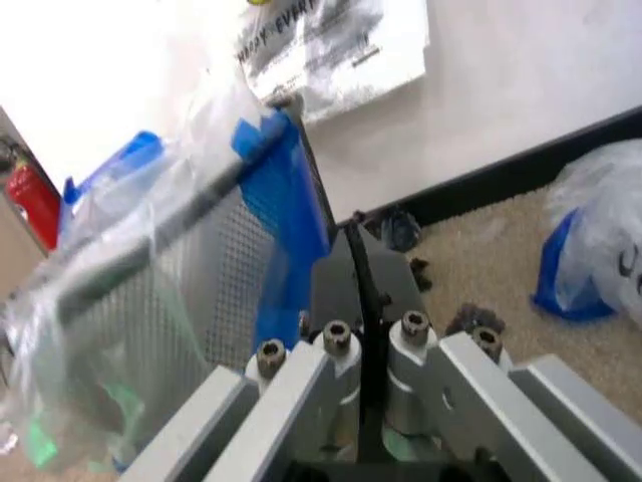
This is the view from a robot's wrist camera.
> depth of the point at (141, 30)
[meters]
0.577 meters
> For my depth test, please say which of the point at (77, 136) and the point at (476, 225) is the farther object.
the point at (77, 136)
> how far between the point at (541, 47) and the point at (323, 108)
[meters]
0.286 meters
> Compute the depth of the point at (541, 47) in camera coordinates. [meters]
0.418 meters
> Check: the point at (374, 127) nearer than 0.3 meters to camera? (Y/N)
N
